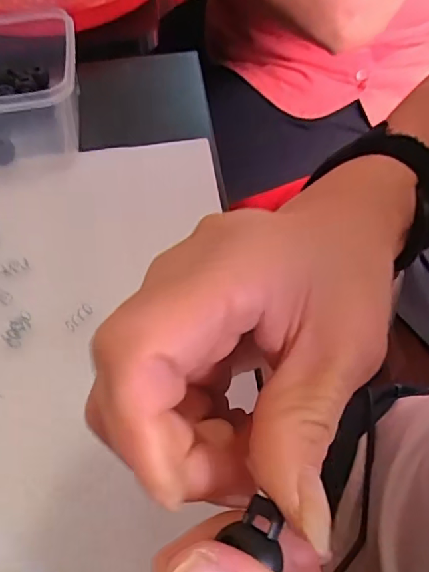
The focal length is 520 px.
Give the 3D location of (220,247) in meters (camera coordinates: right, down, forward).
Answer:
(0.001, -0.008, 0.132)

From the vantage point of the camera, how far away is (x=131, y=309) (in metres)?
0.12

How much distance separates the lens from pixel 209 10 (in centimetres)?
81.2

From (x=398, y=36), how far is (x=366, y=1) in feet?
0.57

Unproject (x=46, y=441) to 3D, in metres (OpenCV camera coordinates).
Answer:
(-0.075, 0.070, 0.215)

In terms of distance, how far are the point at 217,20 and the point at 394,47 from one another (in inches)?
9.39

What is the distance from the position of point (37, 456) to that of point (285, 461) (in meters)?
0.13

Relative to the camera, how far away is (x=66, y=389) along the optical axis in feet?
0.77

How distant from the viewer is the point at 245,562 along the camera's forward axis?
11.0 cm

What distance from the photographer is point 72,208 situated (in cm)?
32.5

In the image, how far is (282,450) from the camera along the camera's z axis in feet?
0.42

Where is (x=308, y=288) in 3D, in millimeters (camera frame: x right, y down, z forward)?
(24, 2, 144)

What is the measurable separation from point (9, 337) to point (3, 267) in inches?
1.98

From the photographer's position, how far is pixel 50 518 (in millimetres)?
193

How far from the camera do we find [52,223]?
1.031 ft

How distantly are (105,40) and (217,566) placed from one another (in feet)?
1.63

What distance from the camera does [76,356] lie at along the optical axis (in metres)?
0.25
